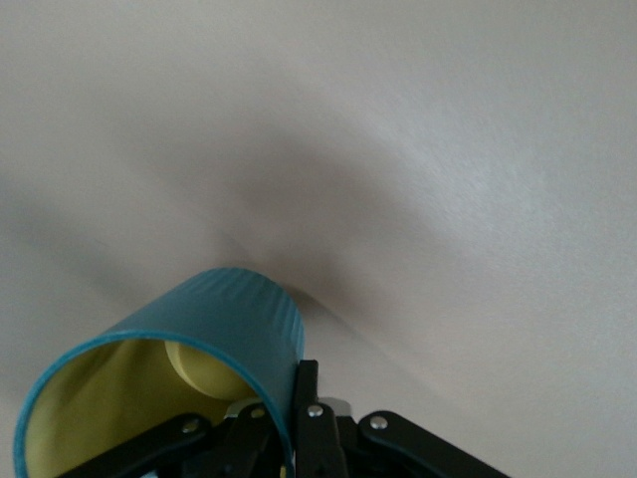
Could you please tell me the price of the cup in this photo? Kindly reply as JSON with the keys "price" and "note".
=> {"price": null, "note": "The cup's price can't be told from the photo."}
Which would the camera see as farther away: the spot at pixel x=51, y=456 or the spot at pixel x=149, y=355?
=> The spot at pixel x=149, y=355
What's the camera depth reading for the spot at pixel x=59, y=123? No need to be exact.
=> About 21 centimetres
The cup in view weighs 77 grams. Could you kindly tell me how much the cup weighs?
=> 77 grams
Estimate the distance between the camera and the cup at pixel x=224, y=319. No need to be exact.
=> About 14 centimetres
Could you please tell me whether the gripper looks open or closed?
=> Closed on the cup's wall
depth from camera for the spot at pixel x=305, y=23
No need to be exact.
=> About 18 centimetres
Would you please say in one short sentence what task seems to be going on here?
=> The gripper seems to be picking up or moving a cup.
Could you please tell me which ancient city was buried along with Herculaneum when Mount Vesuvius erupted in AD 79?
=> Pompeii was buried in that eruption.
